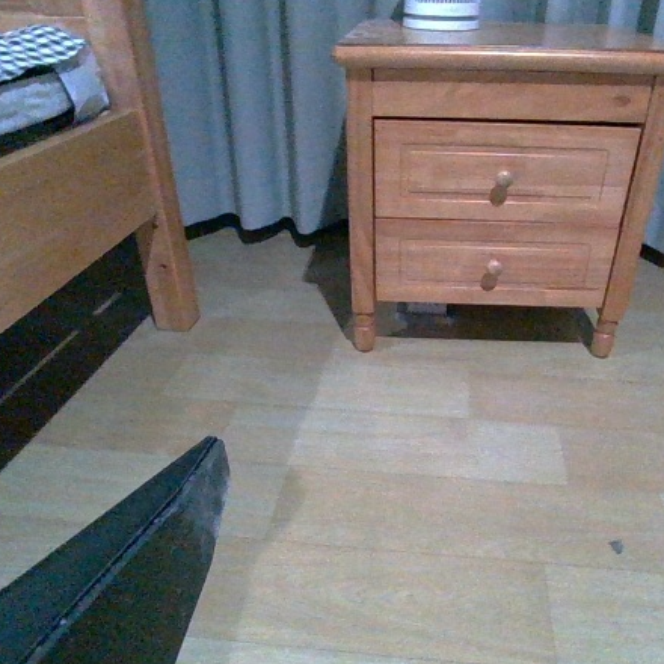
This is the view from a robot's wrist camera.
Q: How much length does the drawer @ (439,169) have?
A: 362 mm
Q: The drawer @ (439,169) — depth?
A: 860 mm
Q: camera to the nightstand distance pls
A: 839 mm
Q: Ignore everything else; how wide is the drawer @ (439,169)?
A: 137 mm
